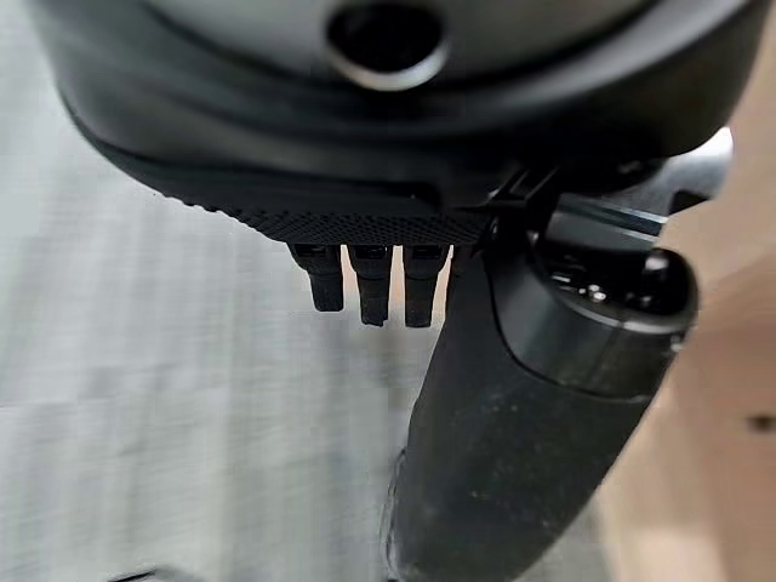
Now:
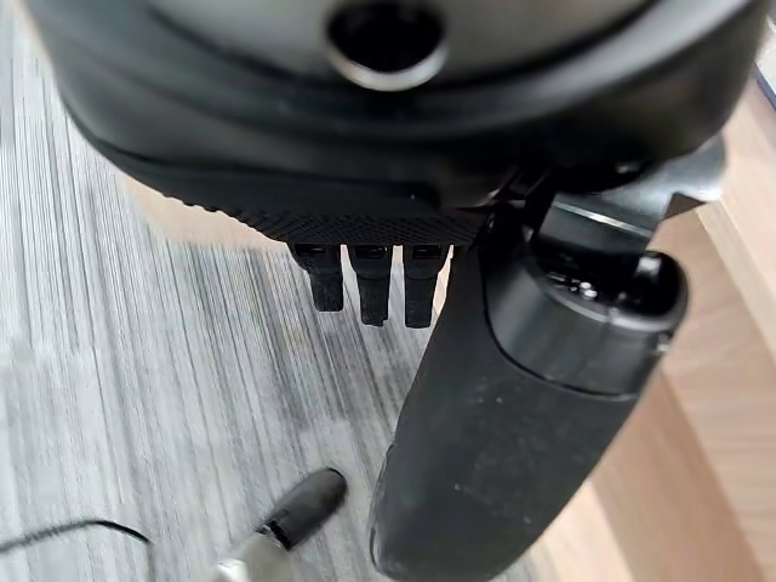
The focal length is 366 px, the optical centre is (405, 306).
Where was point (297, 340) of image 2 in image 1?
hidden
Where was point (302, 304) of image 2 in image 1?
hidden
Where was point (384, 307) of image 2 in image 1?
on the gripper
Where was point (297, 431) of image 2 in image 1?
hidden
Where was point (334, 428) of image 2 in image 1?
hidden
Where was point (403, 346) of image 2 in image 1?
hidden
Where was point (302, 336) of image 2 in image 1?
hidden
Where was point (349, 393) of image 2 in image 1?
hidden
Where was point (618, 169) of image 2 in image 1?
on the gripper
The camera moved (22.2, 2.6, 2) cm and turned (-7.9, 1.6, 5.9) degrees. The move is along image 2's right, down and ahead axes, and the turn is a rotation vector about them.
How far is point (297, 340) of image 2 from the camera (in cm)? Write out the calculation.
Same point in image 1: hidden, so can't triangulate
Depth ≈ 57.4 cm
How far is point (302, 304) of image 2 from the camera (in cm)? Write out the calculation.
Same point in image 1: hidden, so can't triangulate
Depth ≈ 59.0 cm
